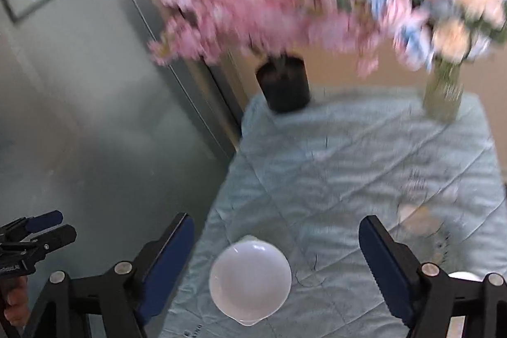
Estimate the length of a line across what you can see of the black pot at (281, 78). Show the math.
Physical size ≈ 11.6 cm
Edge pixels: (261, 89), (307, 79)
Size in the image = √((307 - 261)² + (89 - 79)²) = 47 px
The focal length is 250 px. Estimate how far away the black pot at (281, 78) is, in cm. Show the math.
Distance from the camera = focal length × physical size / size in the image = 250 × 11.6 / 47 = 61.7 cm
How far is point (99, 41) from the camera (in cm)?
52.1
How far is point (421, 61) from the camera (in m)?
0.337
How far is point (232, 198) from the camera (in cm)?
50.5
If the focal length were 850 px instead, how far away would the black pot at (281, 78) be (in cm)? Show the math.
Distance from the camera = focal length × physical size / size in the image = 850 × 11.6 / 47 = 209.8 cm
